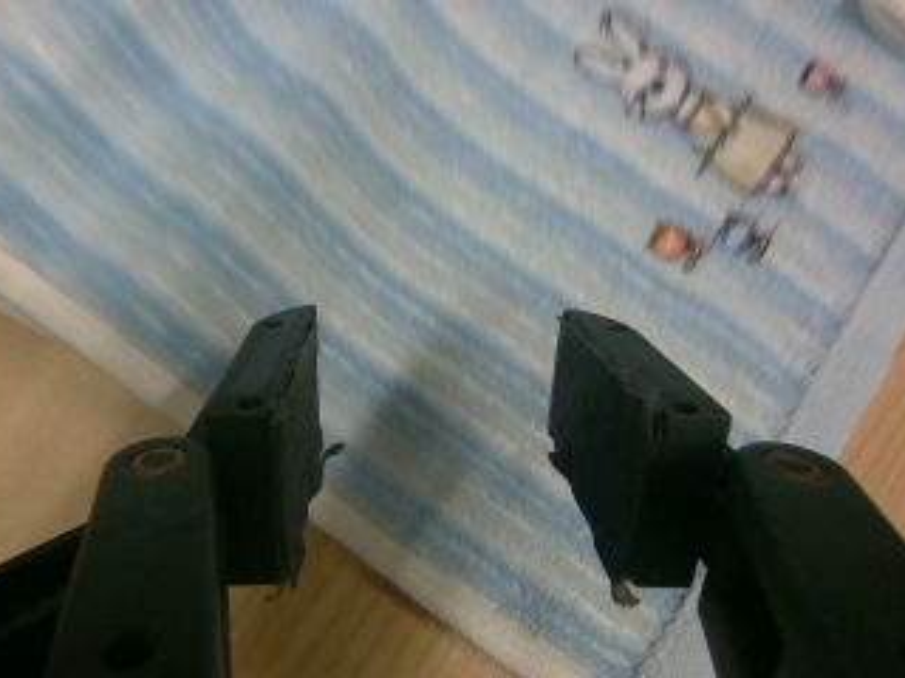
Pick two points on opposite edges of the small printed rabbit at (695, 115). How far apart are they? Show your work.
Real span: about 6.2 cm
Edges: (590, 45), (797, 183)
Apparent span = sqrt((797 - 590)^2 + (183 - 45)^2) = 249 px
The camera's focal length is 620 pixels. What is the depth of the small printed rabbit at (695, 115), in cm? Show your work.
Distance from the camera = focal length * real span / apparent span = 620 * 6.2 / 249 = 15.4 cm
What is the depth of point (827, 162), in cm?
15.2
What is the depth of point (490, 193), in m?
0.147
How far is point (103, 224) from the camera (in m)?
0.141
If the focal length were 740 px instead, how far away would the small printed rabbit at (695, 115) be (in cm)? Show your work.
Distance from the camera = focal length * real span / apparent span = 740 * 6.2 / 249 = 18.4 cm
